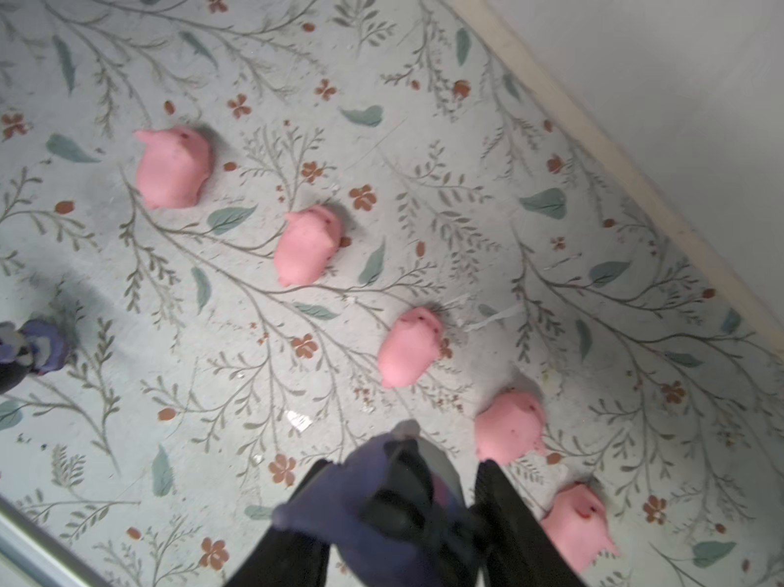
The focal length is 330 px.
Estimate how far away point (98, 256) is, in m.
0.203
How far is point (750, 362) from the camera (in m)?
0.231
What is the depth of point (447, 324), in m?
0.217
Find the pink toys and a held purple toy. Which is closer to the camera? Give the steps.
Pink toys: at (412, 345), depth ≈ 19.0 cm
Held purple toy: at (350, 511), depth ≈ 7.2 cm
Depths: 7.2 < 19.0
Closer: held purple toy
